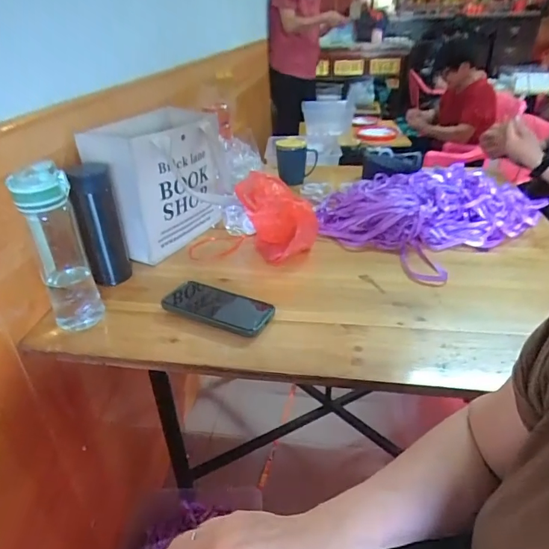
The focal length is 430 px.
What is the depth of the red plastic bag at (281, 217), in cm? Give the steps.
Edges: (254, 171), (287, 259)
True size parallel to the image plane ≈ 17.1 cm
Apparent size = √((287 − 254)² + (259 − 171)²) = 94 px
Distance = focal length × true size ÷ apparent size = 430 × 17.1 ÷ 94 = 78.2 cm
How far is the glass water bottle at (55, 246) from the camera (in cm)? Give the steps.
Edges: (30, 164), (90, 327)
True size parallel to the image plane ≈ 24.1 cm
Apparent size = √((90 − 30)² + (327 − 164)²) = 174 px
Distance = focal length × true size ÷ apparent size = 430 × 24.1 ÷ 174 = 59.6 cm
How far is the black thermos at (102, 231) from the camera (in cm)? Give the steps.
Edges: (84, 162), (112, 286)
True size parallel to the image plane ≈ 20.5 cm
Apparent size = √((112 − 84)² + (286 − 162)²) = 127 px
Distance = focal length × true size ÷ apparent size = 430 × 20.5 ÷ 127 = 69.4 cm
